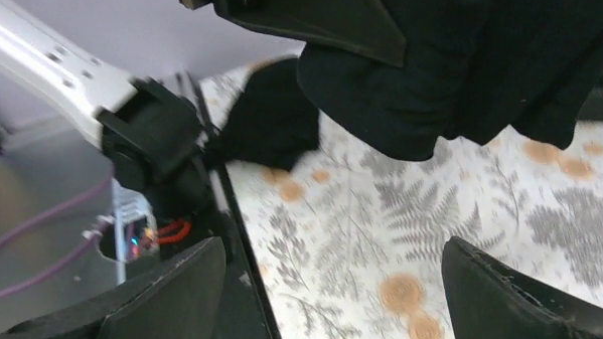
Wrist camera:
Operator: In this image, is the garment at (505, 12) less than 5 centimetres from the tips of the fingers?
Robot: No.
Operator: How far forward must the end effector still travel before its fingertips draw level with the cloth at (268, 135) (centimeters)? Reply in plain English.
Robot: Measured along the approach axis, the fingertips are short of the cloth at (268, 135) by 31.3 centimetres.
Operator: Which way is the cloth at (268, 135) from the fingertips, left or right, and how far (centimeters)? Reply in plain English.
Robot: The TCP must translate sideways to align with the cloth at (268, 135), by 7.9 centimetres left.
